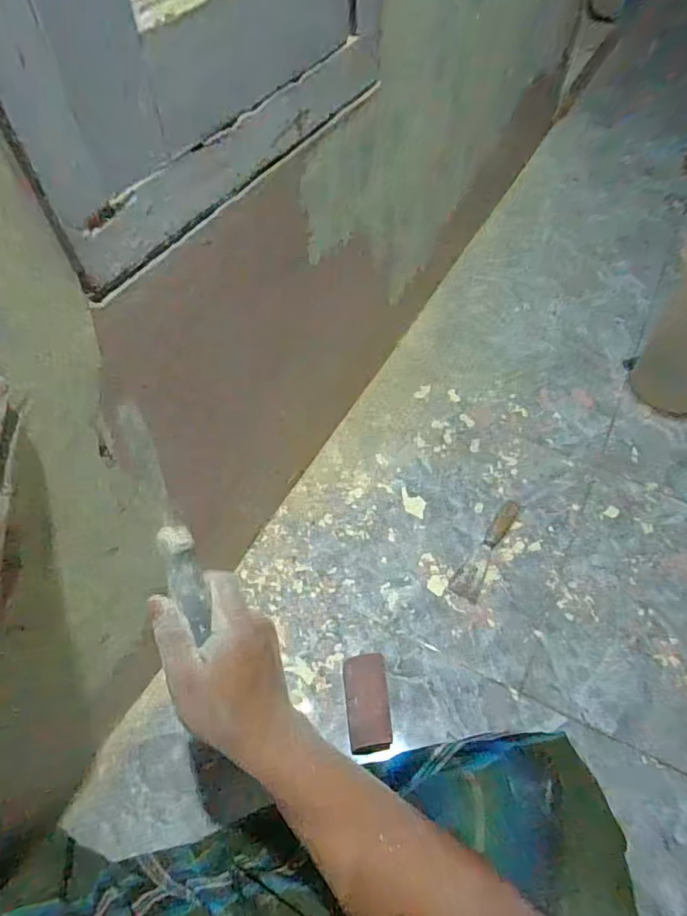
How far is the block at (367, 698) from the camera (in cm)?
59.7
